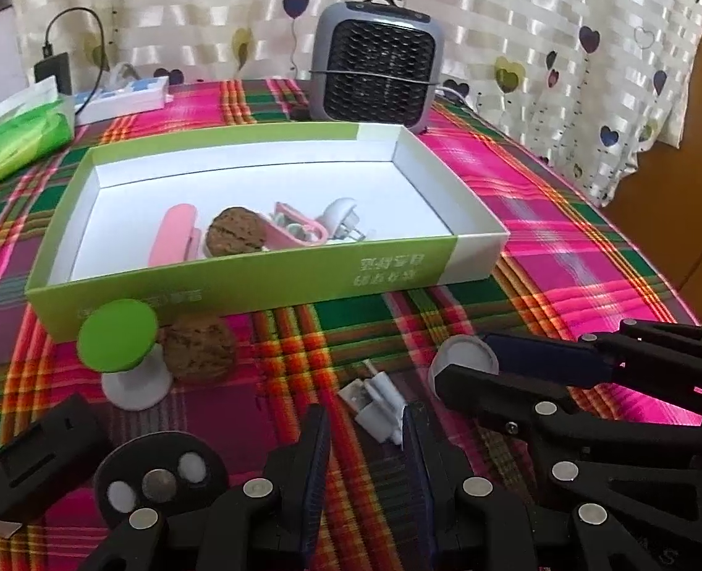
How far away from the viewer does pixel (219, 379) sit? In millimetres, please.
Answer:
145
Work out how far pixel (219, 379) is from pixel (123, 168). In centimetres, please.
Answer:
18.5
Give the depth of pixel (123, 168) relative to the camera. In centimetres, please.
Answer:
22.9
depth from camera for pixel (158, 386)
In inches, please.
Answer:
5.2
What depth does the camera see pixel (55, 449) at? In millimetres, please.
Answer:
91
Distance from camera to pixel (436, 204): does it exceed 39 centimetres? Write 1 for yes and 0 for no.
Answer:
0
